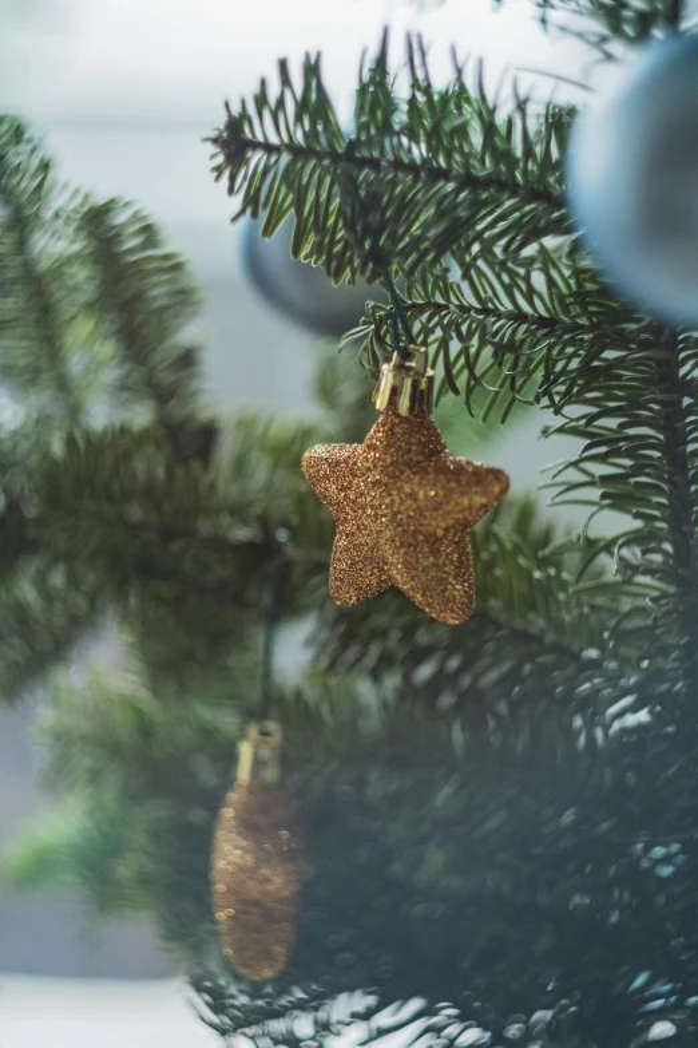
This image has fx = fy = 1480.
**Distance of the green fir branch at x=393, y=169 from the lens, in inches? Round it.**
12 inches.

